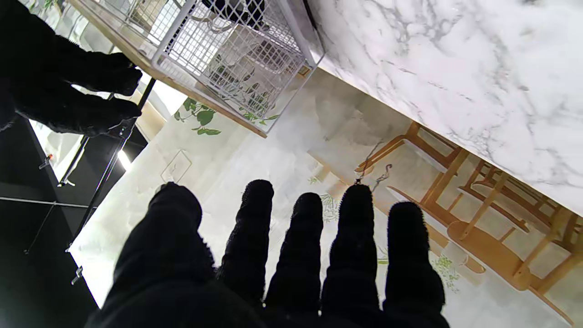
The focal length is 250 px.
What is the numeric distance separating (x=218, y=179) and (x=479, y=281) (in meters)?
0.723

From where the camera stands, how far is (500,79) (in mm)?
210

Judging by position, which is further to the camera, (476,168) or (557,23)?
(476,168)

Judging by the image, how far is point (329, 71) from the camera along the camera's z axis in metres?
0.504

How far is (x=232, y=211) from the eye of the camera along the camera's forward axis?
2.477 ft

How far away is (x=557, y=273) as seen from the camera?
1.631 feet

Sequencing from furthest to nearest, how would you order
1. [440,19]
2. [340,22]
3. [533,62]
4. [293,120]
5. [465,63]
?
[293,120], [340,22], [465,63], [440,19], [533,62]

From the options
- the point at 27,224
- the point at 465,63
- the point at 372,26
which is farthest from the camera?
the point at 27,224

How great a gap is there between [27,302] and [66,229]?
823 mm

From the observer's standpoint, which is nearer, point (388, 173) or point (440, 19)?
point (440, 19)

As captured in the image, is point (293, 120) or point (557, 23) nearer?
point (557, 23)

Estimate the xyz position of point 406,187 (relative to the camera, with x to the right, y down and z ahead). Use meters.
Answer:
(0.298, 0.032, 0.614)

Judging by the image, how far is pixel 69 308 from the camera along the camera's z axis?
8.854 ft

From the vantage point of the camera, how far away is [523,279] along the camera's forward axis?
1.662ft

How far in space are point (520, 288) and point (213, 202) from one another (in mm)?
785

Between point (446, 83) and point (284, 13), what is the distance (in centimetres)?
20.9

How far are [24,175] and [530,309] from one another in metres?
4.422

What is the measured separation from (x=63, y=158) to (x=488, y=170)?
191.8 cm

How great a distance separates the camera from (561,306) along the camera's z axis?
48.0cm

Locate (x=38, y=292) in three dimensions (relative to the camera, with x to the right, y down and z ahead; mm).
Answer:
(-2794, 1333, 2749)

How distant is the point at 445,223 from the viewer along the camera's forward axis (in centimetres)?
57.0

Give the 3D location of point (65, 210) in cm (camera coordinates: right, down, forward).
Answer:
(-269.3, 43.6, 300.5)

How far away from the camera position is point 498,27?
0.171 m
